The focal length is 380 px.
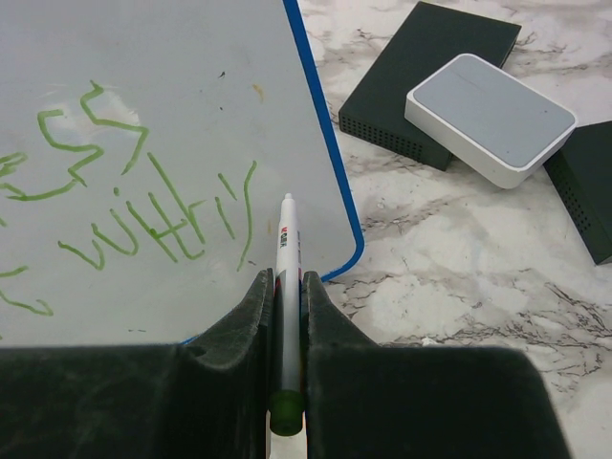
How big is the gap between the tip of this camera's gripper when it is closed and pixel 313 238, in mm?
91

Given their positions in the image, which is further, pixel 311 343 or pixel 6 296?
pixel 6 296

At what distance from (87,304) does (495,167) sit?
0.27m

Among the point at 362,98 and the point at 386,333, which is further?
the point at 362,98

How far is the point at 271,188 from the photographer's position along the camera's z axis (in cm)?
20.9

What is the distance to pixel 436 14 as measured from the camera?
13.82 inches

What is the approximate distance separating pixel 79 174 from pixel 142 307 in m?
0.09

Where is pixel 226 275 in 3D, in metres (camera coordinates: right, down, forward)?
(-0.051, 0.027, 0.230)

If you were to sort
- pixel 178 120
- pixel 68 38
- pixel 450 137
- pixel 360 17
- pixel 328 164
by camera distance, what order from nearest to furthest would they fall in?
pixel 68 38
pixel 178 120
pixel 328 164
pixel 450 137
pixel 360 17

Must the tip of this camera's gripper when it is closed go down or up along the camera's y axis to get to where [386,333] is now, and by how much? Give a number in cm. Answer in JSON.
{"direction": "down", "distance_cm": 5.0}

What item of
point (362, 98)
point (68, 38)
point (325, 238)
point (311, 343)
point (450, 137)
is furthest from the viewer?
point (362, 98)

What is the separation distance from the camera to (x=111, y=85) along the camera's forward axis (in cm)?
15.6

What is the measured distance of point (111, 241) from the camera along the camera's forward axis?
19.1 centimetres

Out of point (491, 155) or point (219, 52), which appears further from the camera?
point (491, 155)

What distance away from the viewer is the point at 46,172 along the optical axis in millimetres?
163

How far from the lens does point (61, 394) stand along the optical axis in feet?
0.10

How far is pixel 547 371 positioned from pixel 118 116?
0.919 feet

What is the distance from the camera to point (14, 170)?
0.16 m

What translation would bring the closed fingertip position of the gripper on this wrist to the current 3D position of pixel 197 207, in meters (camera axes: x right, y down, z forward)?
(-0.053, -0.032, 0.050)

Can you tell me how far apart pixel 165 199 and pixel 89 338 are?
10.1 centimetres

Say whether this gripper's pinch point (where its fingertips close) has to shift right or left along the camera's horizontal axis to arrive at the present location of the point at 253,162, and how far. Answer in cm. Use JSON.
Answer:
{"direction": "left", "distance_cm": 2.3}

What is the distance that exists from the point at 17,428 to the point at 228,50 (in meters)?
0.17

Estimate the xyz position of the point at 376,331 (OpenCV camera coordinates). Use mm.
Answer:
(46, 68, 258)

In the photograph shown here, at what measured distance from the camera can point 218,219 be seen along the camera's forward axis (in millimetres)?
207

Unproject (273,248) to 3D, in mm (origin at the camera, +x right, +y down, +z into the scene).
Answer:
(-22, 10, 232)

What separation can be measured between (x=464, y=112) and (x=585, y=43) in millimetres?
186

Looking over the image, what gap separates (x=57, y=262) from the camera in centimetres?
18.8
